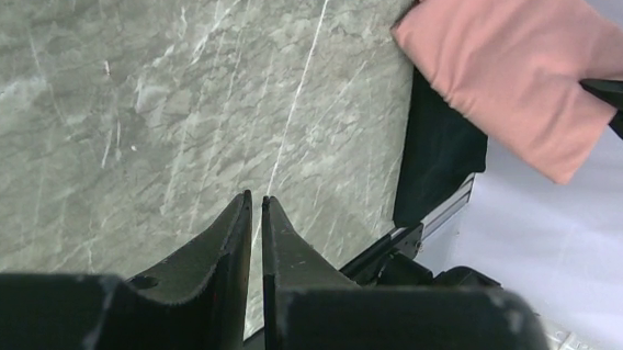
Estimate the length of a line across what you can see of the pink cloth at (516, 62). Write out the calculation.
Real size ≈ 17.9 cm
Endpoints: (463, 113), (582, 0)
Size in the image = √((582 - 463)² + (113 - 0)²) = 164 px
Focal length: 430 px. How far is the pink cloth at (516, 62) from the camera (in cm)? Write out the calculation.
Depth = focal length × real size / size in the image = 430 × 17.9 / 164 = 46.9 cm
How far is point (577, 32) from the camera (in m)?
0.450
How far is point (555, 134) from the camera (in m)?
0.430
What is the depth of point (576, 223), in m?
0.681
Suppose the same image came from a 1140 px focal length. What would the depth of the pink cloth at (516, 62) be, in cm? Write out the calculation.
Depth = focal length × real size / size in the image = 1140 × 17.9 / 164 = 124.4 cm
